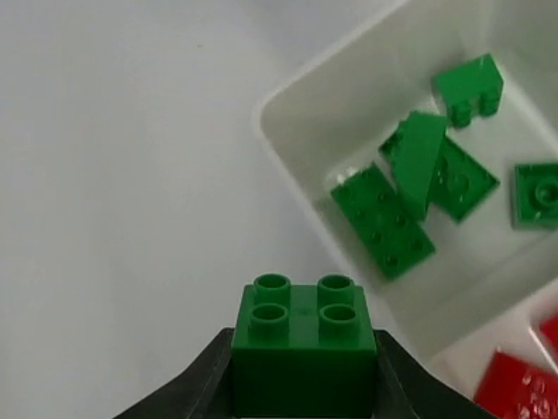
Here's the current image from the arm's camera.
- Which side of the small green brick at (547, 186), right or left in the camera view, faces away from the attached green brick at (302, 340)?
= right
- If the photo is cropped starting at the upper edge, would the attached green brick at (302, 340) be removed before the small green brick at (547, 186)?
= no
- Does the attached green brick at (302, 340) fail to be farther from the camera than the small green brick at (547, 186)?
= yes
- Starting from the middle of the photo, should the arm slide right or left to touch the small green brick at (547, 186)?
= right
